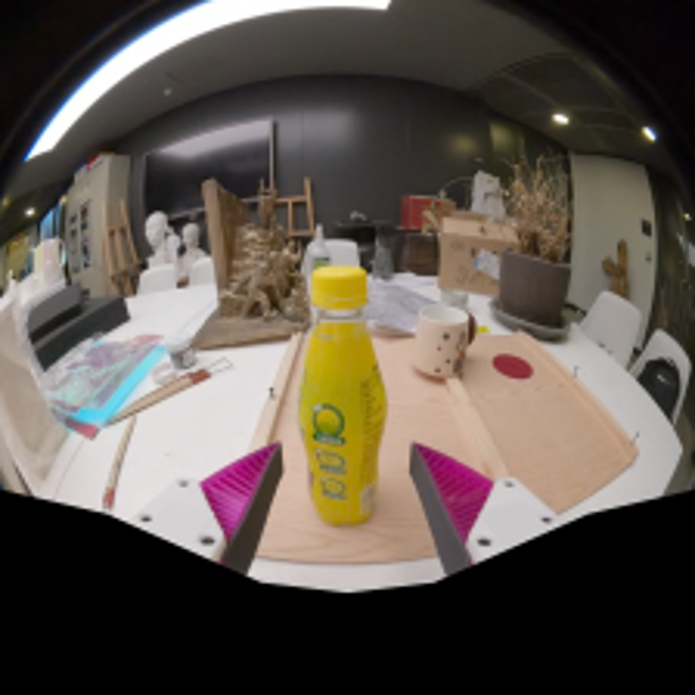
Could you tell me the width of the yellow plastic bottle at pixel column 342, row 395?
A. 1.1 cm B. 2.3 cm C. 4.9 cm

C. 4.9 cm

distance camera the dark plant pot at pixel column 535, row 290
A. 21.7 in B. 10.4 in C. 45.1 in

A. 21.7 in

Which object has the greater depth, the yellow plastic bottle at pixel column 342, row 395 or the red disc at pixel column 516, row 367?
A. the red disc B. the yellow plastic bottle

A. the red disc

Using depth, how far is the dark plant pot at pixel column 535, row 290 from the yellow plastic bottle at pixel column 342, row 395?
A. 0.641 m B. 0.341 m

A. 0.641 m

